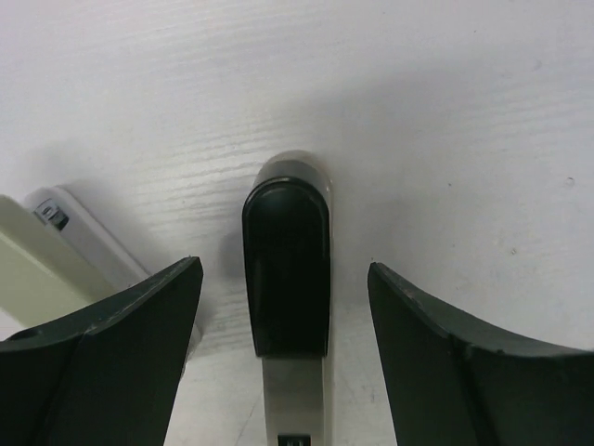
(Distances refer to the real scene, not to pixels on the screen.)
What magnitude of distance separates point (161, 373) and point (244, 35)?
135 millimetres

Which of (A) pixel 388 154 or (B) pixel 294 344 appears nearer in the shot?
(B) pixel 294 344

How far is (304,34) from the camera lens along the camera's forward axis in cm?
15.3

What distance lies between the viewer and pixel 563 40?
0.491 ft

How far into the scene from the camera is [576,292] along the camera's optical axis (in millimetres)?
167

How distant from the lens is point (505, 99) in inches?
6.08

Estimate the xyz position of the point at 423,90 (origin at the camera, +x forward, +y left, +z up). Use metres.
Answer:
(0.155, -0.055, 0.058)

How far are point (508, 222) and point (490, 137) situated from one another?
39 millimetres

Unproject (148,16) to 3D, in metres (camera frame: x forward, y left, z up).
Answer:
(0.155, 0.063, 0.090)

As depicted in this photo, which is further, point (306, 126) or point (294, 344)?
point (306, 126)

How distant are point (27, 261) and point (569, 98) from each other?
0.23m

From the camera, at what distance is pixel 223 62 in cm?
15.7

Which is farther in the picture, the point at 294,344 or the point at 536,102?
the point at 536,102

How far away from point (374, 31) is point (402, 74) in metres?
0.02

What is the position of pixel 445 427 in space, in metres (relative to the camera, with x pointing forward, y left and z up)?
(0.073, -0.030, -0.040)

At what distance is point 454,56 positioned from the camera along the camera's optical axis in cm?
15.2

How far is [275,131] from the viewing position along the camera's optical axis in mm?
161

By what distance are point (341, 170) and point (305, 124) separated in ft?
0.08

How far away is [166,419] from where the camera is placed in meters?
0.11

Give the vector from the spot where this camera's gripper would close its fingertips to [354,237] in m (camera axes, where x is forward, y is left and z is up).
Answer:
(0.018, -0.032, 0.012)

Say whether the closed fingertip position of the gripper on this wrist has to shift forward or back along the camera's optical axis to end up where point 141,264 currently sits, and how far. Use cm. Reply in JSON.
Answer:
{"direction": "forward", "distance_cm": 2.5}

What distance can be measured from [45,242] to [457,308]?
144 mm

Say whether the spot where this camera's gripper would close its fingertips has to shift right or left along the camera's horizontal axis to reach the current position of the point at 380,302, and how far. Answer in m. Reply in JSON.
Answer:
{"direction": "right", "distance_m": 0.035}

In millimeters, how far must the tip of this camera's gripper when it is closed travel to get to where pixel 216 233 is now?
40

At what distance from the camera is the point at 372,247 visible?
0.551 feet
